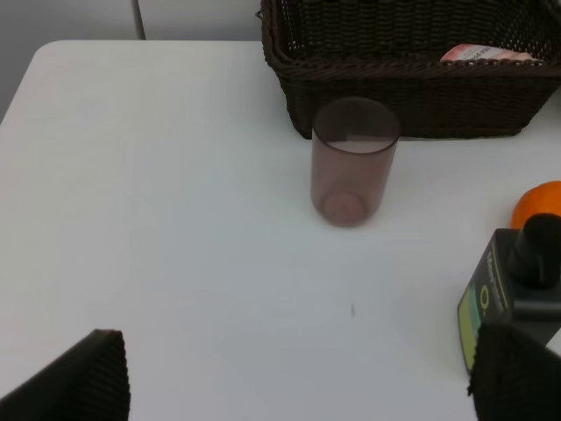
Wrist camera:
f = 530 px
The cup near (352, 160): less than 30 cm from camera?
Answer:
No.
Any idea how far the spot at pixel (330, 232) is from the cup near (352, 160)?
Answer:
Approx. 9.1 cm.
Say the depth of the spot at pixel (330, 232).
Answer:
Approx. 46.8 cm.
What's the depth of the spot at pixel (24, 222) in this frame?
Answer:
Approx. 46.8 cm.
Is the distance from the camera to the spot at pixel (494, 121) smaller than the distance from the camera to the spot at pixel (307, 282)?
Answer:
No.
